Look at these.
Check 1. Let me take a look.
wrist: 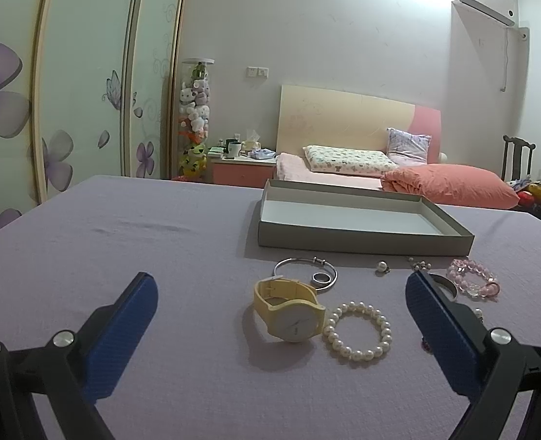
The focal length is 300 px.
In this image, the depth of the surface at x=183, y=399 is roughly 0.2 m.
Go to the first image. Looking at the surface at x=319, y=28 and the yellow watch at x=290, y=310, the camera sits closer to the yellow watch at x=290, y=310.
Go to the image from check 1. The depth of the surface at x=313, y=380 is 0.2 m.
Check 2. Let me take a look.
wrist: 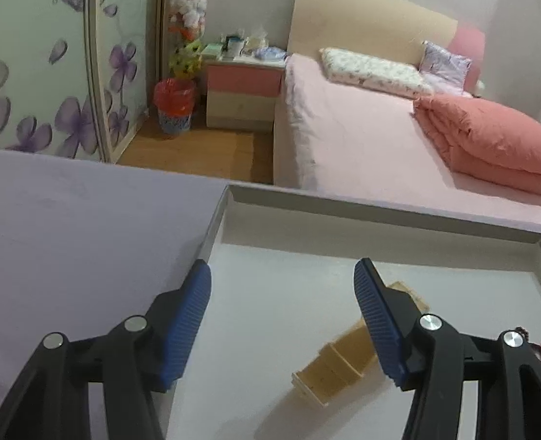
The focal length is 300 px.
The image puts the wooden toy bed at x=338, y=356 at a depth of 0.1 m.
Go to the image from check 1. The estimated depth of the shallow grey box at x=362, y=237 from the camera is 0.4 m.
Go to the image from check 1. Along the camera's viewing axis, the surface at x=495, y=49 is 2.0 m out.
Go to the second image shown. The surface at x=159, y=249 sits 0.2 m from the camera.
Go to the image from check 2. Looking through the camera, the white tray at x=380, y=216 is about 0.2 m away.
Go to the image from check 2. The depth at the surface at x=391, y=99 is 1.4 m.
